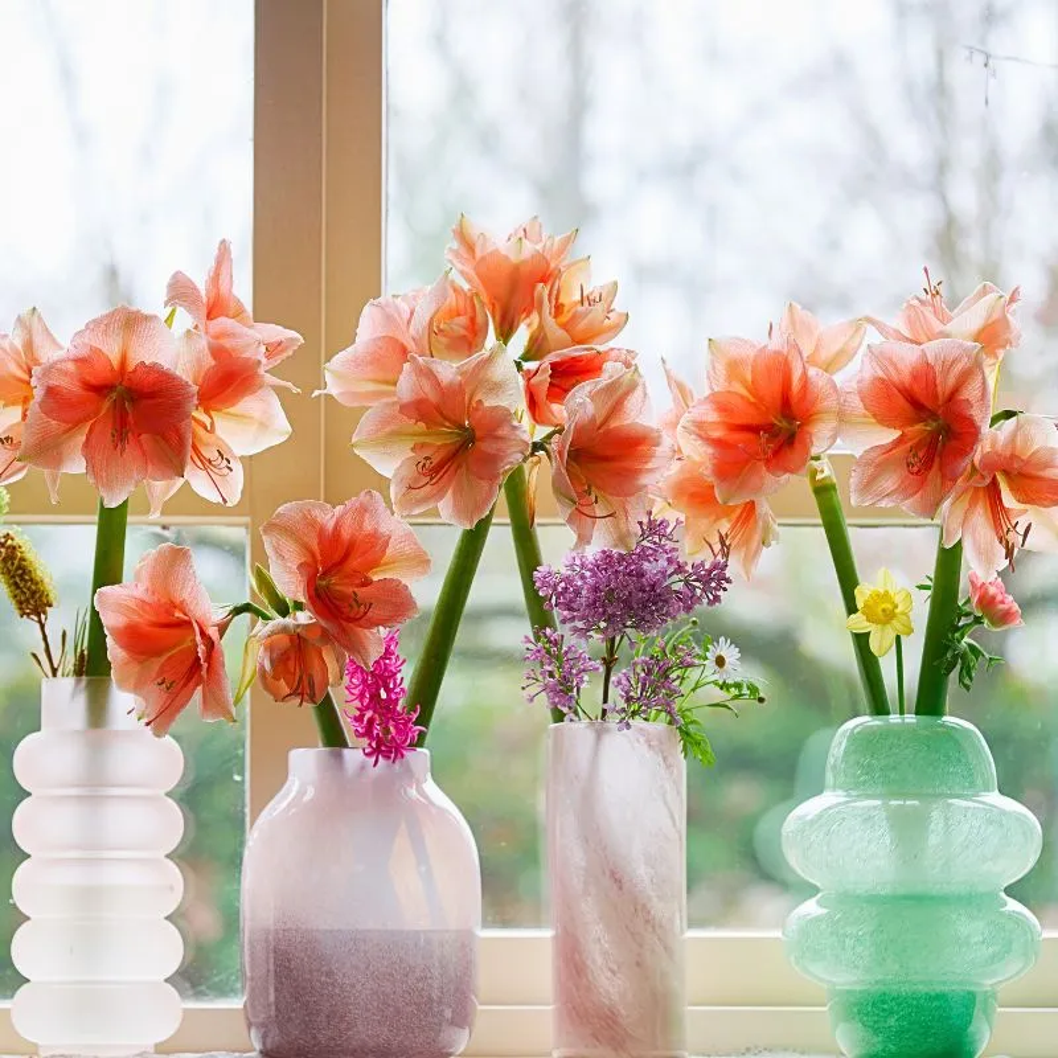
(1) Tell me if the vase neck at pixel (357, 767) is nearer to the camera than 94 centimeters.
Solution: No.
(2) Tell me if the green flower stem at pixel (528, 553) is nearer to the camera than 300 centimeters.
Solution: Yes.
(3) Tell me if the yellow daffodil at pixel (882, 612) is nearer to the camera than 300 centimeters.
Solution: Yes.
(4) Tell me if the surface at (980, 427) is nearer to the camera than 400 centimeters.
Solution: Yes.
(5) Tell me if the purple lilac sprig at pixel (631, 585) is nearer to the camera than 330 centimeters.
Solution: Yes.
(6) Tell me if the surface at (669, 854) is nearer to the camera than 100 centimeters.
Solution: No.
